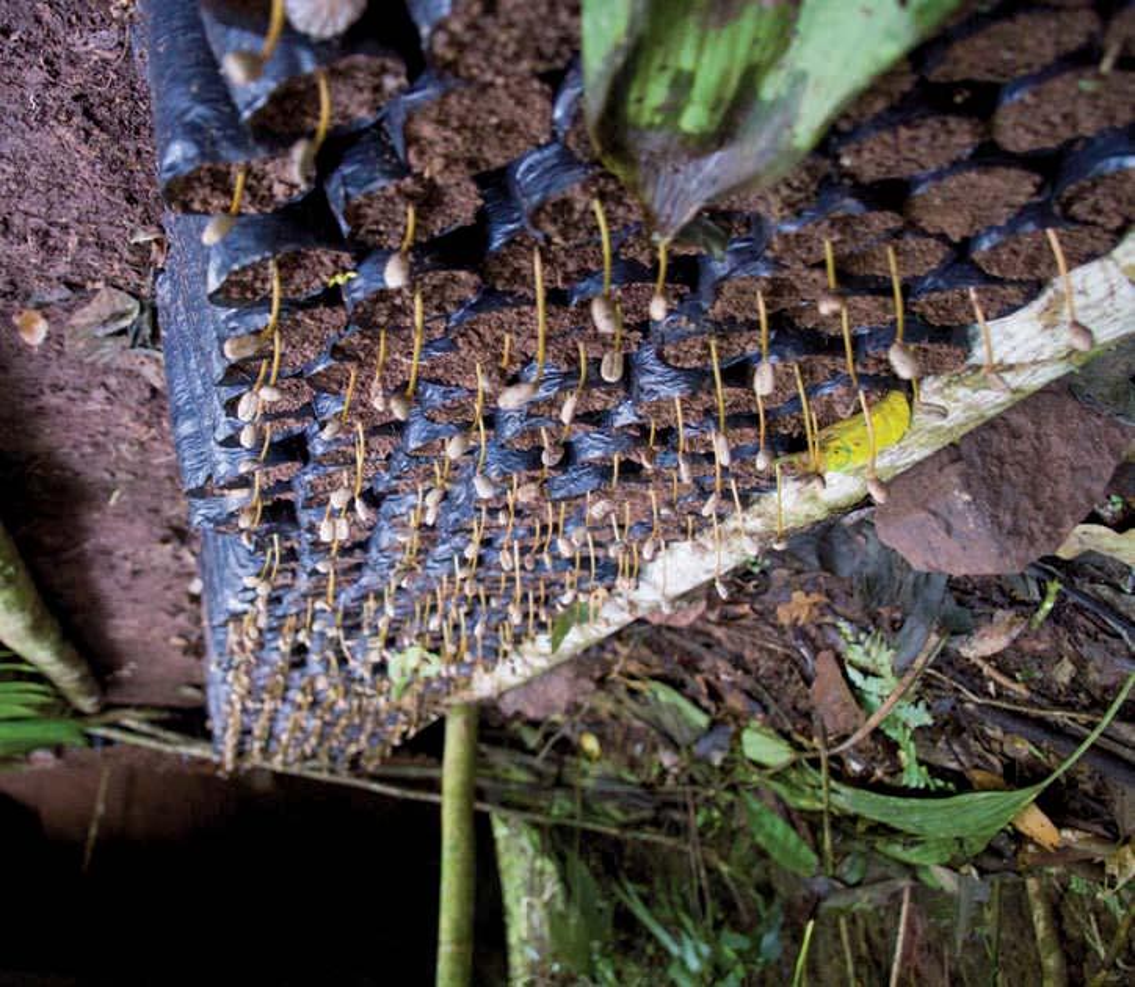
[request] How far from the camera would you say the dry fallen leaf at (1024, 817) is (centimeters)?
[reply] approximately 93.2 cm
[request] The small twig at (895, 694) is how far from the camera (centimeters)?
[reply] approximately 94.8 cm
[request] Say how much deeper the green leaf at (779, 838) sits than the point at (996, 560). Answer in centimeters.
[reply] approximately 44.8 cm
[request] What distance separates the yellow stem at (540, 314) from the camera (centimeters)?
[reply] approximately 57.3 cm
[request] Depth estimate for the point at (1068, 668), please. Answer in centimeters.
[reply] approximately 86.3 cm
[request] Is the point at (764, 669) or the point at (1007, 11) the nearer one?
[reply] the point at (1007, 11)
